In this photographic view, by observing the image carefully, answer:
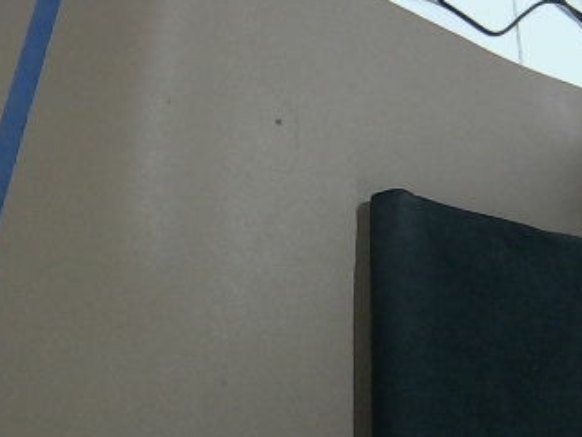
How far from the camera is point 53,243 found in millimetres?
313

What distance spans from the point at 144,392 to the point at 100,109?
12.1 centimetres

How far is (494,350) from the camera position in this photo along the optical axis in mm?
414

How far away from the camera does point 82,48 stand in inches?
14.08

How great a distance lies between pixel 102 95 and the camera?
1.159ft

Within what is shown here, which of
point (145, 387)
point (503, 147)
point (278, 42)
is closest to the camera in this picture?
point (145, 387)

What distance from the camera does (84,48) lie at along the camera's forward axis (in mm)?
358

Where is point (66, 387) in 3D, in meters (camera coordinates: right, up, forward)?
(-0.079, -0.060, 0.294)

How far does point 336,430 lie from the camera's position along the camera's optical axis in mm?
351

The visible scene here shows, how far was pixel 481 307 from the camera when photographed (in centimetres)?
42.1

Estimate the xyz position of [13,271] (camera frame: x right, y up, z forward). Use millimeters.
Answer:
(-101, -19, 300)

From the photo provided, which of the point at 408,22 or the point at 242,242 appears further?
the point at 408,22

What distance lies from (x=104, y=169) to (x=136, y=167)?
0.59 inches

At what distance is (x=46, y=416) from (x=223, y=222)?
11.6 centimetres

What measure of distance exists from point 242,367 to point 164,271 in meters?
0.049

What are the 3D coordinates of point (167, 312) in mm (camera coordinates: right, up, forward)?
(-48, -37, 329)

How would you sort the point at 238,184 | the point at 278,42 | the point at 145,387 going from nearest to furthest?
the point at 145,387 → the point at 238,184 → the point at 278,42

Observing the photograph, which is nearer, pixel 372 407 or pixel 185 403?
pixel 185 403

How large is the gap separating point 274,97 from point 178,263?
0.361ft

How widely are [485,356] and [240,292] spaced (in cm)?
12.8

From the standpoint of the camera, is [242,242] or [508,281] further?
[508,281]

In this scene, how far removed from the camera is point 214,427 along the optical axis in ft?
1.051

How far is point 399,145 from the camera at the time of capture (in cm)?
44.5
